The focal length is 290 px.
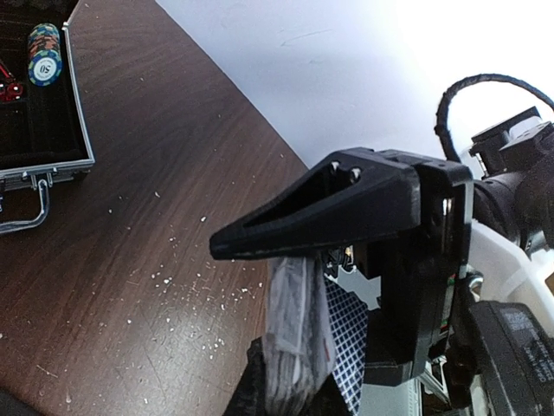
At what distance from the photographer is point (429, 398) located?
0.76m

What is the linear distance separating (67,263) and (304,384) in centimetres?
22.8

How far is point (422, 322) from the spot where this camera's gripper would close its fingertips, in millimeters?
61

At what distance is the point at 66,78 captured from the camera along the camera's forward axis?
0.23m

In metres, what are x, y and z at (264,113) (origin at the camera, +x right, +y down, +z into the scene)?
(-0.050, -0.246, 0.668)

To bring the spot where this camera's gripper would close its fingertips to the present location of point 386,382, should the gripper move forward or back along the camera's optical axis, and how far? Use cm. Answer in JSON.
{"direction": "forward", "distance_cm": 2.6}

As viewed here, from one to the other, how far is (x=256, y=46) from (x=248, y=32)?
0.124 ft

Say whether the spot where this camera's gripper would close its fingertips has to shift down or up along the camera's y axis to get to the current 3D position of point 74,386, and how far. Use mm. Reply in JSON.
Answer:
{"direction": "down", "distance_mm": 77}

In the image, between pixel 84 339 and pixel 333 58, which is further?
pixel 333 58

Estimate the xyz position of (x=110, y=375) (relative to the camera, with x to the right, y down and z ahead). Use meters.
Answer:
(-0.143, 0.130, 0.185)

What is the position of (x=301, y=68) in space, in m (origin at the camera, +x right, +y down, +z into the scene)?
(0.037, -0.333, 0.600)

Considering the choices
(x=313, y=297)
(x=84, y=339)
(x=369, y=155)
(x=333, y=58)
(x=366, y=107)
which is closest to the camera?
(x=313, y=297)

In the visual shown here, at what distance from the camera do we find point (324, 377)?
7.1cm

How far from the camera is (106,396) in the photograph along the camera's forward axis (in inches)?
6.79

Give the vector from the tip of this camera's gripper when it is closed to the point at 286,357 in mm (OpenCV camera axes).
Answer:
(-1, -14, -20)

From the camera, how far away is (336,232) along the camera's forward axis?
9.8 centimetres

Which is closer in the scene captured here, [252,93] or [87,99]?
[87,99]

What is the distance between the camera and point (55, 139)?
0.683ft

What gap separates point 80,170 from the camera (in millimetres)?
220

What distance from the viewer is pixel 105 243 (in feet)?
0.77

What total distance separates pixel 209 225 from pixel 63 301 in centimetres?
20.5

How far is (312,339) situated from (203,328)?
0.24 meters

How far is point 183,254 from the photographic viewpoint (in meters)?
0.31

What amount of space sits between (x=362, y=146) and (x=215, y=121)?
1.249ft

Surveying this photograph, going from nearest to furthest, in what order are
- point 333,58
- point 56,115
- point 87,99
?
point 56,115, point 87,99, point 333,58

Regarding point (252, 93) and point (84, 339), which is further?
point (252, 93)

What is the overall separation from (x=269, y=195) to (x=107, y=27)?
0.41 meters
